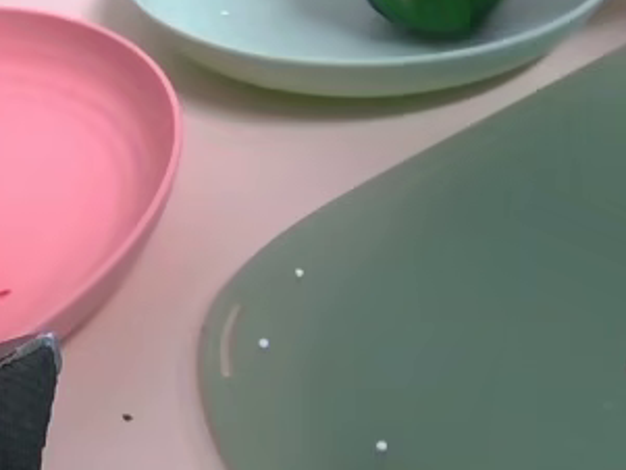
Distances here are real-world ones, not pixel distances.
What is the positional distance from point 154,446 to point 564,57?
201 mm

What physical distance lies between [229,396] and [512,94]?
15.1 centimetres

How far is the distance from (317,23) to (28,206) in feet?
0.439

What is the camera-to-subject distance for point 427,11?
296 millimetres

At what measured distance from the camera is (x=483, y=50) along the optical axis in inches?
10.65

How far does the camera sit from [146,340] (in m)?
0.206

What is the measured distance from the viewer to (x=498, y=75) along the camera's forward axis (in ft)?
0.951

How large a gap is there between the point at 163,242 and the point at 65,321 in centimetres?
4.4

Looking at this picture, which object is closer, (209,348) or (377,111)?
(209,348)

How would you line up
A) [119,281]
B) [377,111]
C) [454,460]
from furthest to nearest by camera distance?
[377,111] > [119,281] > [454,460]

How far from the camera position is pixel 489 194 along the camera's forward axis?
239 mm

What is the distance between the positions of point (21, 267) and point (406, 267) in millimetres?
104

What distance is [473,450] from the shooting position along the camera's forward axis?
6.86 inches

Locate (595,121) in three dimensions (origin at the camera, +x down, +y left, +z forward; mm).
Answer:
(-35, -88, 264)

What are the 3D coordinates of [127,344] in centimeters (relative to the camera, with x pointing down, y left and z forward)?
(2.8, 4.7, 20.4)

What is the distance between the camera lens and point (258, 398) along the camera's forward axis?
0.188 metres

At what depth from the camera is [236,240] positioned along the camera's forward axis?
9.15 inches

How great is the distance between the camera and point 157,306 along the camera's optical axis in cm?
21.4

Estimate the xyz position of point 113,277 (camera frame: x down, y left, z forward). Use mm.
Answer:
(11, 50, 205)

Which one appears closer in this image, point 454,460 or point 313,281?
point 454,460

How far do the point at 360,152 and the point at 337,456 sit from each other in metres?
0.114

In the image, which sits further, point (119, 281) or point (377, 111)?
point (377, 111)

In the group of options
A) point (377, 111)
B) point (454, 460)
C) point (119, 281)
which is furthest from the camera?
point (377, 111)
